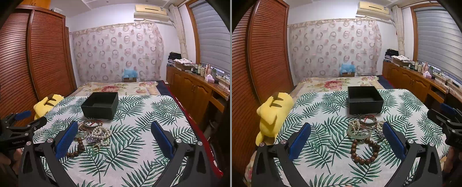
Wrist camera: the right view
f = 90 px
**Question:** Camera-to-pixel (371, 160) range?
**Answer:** 0.17 m

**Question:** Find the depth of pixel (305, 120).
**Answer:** 0.30 m

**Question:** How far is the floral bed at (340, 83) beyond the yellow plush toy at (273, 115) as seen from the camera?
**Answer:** 0.90 m

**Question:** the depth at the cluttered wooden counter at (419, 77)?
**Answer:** 1.07 m

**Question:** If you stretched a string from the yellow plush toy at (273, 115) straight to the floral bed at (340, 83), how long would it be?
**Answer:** 1.02 m

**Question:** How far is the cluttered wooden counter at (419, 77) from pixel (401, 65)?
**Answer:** 0.56 m

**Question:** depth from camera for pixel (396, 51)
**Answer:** 1.78 m

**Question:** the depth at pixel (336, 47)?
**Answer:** 1.85 m

